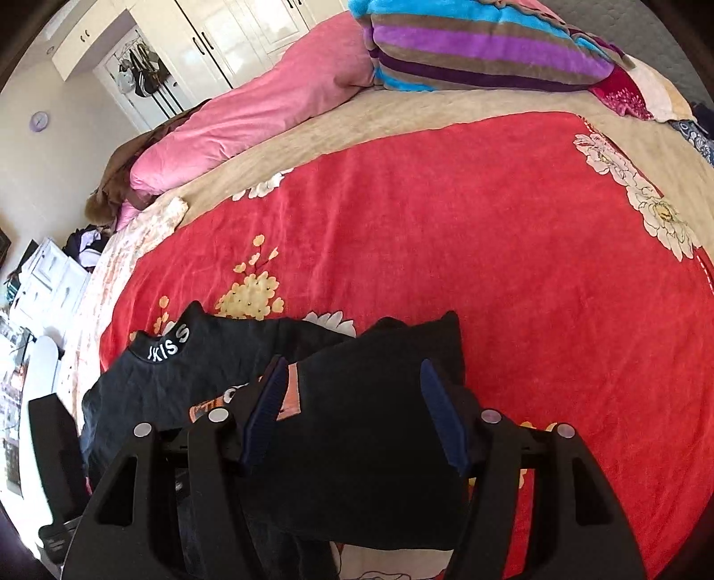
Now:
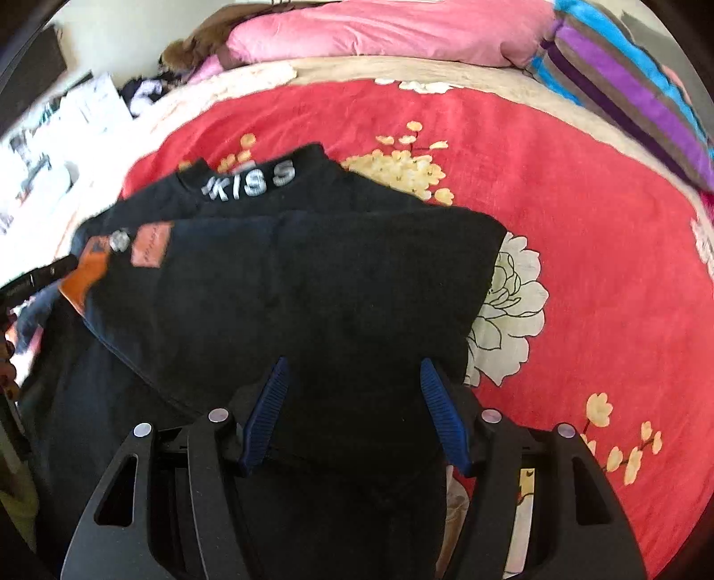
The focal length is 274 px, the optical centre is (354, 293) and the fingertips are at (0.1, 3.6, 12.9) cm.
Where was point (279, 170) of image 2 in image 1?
[179, 333]
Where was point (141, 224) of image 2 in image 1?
[123, 390]
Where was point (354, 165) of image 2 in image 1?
[224, 305]
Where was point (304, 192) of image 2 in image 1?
[196, 344]
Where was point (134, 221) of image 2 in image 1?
[118, 389]
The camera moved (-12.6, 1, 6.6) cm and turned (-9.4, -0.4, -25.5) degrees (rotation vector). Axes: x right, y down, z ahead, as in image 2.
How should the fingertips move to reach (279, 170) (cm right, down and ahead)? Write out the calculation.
In image 1: (179, 333)
Lens distortion: too large to triangulate
Depth by eye ≈ 19.0 cm
Right of the camera ≈ -5.8 cm
Down from the camera ≈ -9.5 cm
From the fingertips = (right, down, depth) − fingertips = (-5.8, -9.5, 19.0) − (0.1, 3.6, 12.9) = (-5.9, -13.1, 6.1) cm
Would closing now pinch that exact spot? no
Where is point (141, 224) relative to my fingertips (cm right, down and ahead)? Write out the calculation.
In image 1: (123, 390)
Lens distortion: too large to triangulate
Depth by eye ≈ 19.8 cm
Right of the camera ≈ -20.6 cm
Down from the camera ≈ -6.7 cm
From the fingertips = (right, down, depth) − fingertips = (-20.6, -6.7, 19.8) − (0.1, 3.6, 12.9) = (-20.7, -10.3, 6.9) cm
Would closing now pinch that exact spot? no
